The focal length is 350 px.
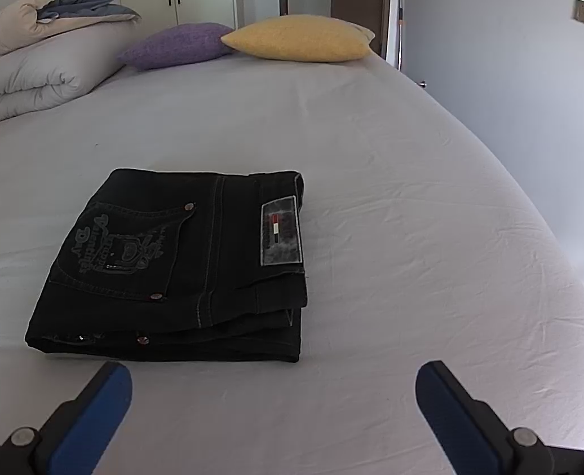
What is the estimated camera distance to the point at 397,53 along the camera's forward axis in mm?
3037

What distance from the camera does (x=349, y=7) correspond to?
242.7 cm

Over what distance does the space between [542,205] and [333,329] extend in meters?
1.782

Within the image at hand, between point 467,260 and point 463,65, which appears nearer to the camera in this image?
point 467,260

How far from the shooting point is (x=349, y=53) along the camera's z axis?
3.073 feet

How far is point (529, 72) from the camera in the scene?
138.9 cm

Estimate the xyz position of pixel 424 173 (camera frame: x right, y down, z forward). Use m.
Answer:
(0.197, -0.097, 0.484)

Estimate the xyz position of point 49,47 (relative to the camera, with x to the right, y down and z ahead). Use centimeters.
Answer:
(-78.5, -66.2, 81.7)

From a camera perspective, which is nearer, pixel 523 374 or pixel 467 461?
pixel 467 461

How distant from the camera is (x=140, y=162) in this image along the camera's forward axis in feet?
1.761

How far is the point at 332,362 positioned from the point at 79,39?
4.162ft

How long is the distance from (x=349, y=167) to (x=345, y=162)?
14 mm

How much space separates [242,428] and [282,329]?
86mm

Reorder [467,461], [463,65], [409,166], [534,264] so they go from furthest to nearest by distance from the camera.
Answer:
[463,65], [409,166], [534,264], [467,461]

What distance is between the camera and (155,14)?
2081 millimetres

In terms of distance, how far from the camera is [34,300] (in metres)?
0.316

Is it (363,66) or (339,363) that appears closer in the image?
(339,363)

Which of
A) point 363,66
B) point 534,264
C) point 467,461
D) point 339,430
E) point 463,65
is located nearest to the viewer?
point 467,461

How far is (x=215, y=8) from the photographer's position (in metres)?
2.210

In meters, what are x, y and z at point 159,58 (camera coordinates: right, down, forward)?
(-0.443, -0.631, 1.025)

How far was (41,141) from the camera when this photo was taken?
0.672 meters

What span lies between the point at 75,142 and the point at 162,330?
0.595 metres

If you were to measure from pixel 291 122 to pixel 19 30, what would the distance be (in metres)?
1.029
